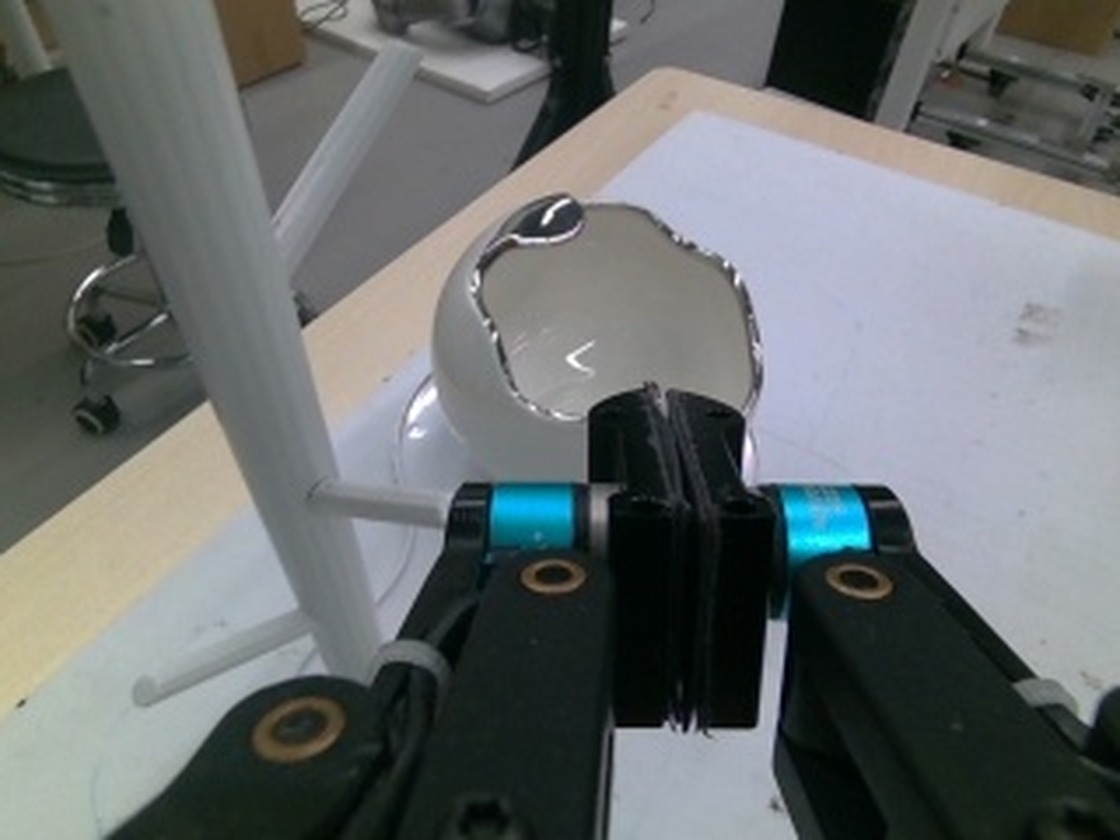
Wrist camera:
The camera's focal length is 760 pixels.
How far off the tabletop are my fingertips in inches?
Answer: I'd estimate 7.5 inches.
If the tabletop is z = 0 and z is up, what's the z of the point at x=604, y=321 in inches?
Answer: It's 2.2 inches up.
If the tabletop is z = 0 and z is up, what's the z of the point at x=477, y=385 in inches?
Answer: Its height is 3.5 inches.
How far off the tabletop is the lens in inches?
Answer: The camera is at 10.9 inches.
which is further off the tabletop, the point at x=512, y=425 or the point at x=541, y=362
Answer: It's the point at x=512, y=425.
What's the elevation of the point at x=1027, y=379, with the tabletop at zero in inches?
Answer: It's 0.0 inches up.
